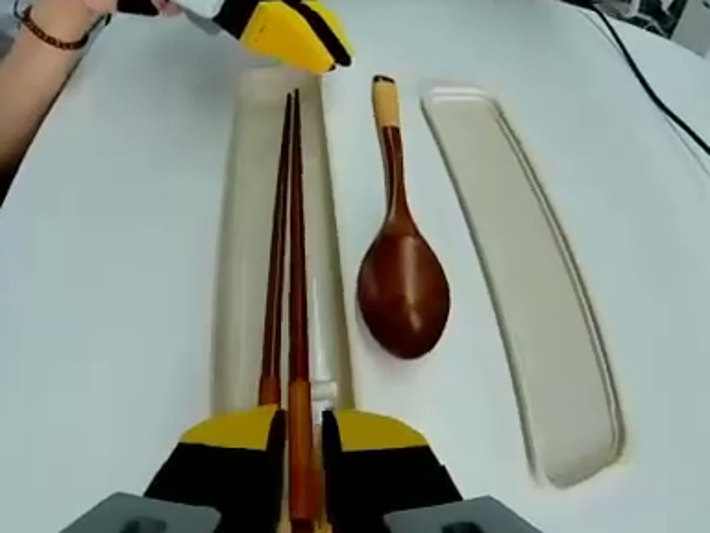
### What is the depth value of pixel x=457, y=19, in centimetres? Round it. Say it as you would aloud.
thirty-one centimetres

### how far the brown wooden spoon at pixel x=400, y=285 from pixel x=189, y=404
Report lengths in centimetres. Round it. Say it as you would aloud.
ten centimetres

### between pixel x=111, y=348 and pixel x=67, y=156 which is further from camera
pixel x=67, y=156

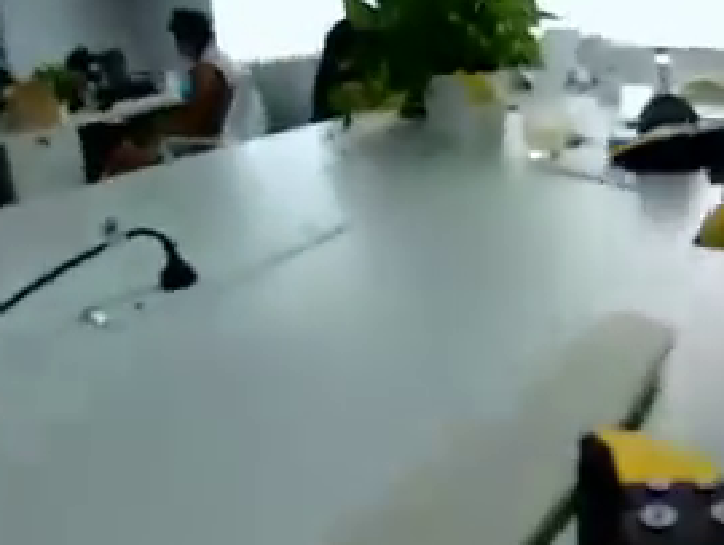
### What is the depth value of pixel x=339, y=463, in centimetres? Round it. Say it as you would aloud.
twenty-eight centimetres

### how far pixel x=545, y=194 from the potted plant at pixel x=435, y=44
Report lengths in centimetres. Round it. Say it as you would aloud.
thirty-seven centimetres

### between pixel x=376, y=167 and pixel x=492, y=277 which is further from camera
pixel x=376, y=167

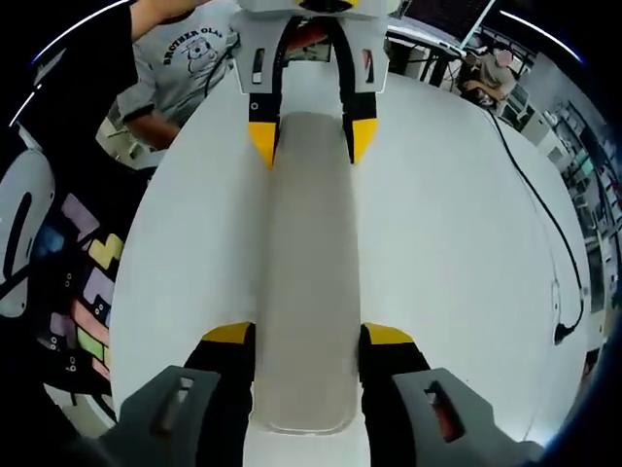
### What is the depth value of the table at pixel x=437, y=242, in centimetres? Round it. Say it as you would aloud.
sixteen centimetres

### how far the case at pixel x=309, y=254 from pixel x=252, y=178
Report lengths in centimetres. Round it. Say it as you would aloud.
eleven centimetres

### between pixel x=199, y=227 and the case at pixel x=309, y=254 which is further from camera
pixel x=199, y=227

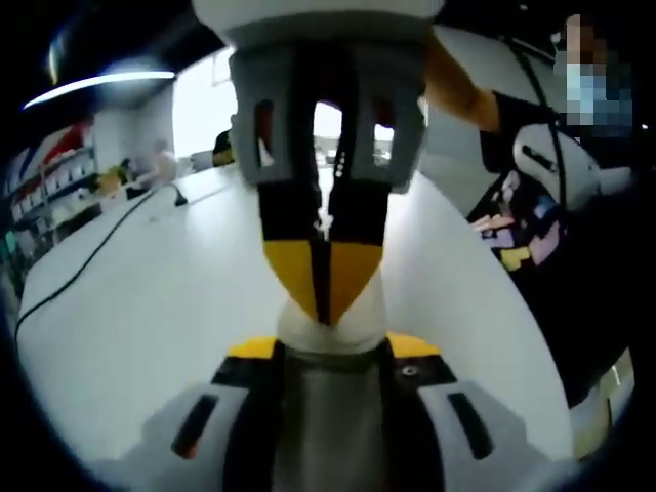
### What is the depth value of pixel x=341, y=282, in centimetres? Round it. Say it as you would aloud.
nine centimetres

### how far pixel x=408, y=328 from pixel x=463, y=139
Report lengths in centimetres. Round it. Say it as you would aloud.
two hundred thirty-six centimetres

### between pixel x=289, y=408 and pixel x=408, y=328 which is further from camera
pixel x=408, y=328

